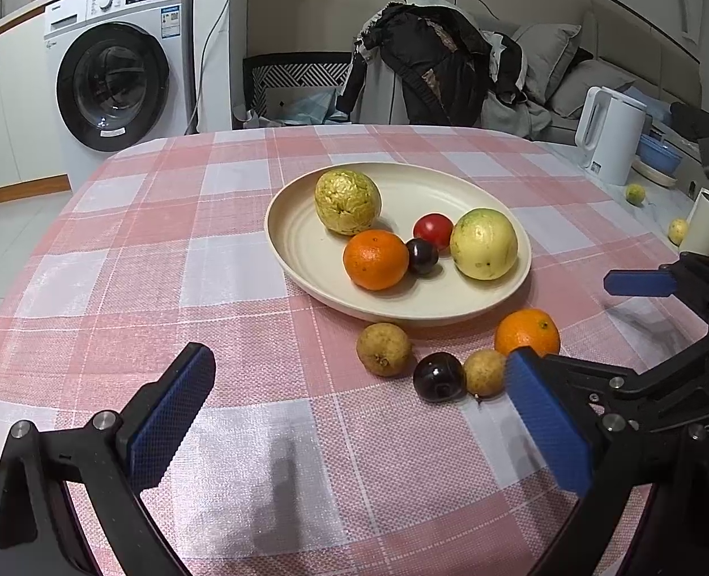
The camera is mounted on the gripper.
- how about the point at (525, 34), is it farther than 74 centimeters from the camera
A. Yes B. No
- A
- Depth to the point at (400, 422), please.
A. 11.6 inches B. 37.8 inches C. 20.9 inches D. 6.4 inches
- D
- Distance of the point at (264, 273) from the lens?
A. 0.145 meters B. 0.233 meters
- B
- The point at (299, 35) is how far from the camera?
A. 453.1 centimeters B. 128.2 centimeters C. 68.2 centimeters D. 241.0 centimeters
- B
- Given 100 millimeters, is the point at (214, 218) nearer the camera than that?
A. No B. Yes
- A
